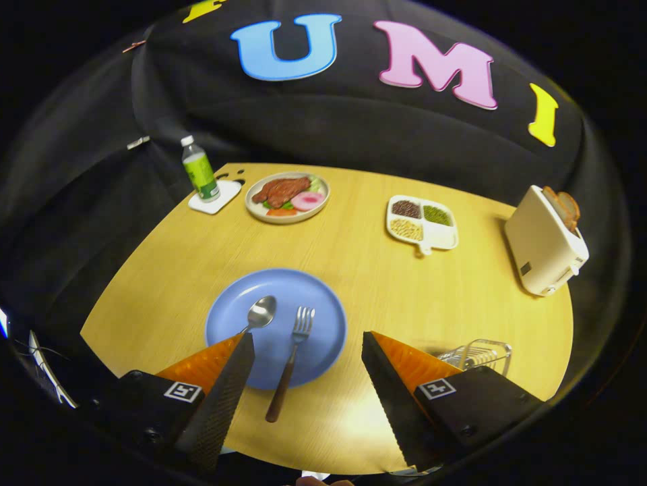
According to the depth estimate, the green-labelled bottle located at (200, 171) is 47.6 cm from the camera.
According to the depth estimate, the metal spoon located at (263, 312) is 30.2 cm from the camera.
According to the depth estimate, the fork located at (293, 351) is 25.5 cm from the camera.
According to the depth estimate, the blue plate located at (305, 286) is 33.9 cm from the camera.
